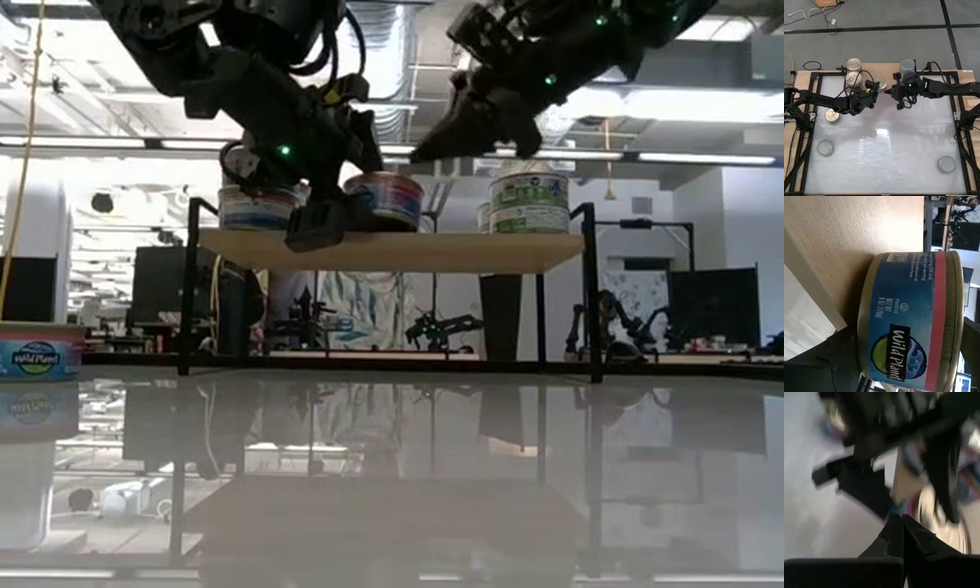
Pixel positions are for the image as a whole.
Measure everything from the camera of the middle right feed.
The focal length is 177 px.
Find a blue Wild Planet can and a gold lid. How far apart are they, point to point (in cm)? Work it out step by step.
Blue Wild Planet can: at (909, 321), depth ≈ 8.0 cm
Gold lid: at (958, 331), depth ≈ 7.7 cm
Difference across the image ≈ 2.2 cm
Depth difference = 8.0 - 7.7 = 0.3 cm
Total distance = sqrt(difference across the image^2 + depth difference^2) = sqrt(2.2^2 + 0.3^2) = 2.2 cm
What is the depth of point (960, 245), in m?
4.101
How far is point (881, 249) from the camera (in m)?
0.121
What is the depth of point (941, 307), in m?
0.079
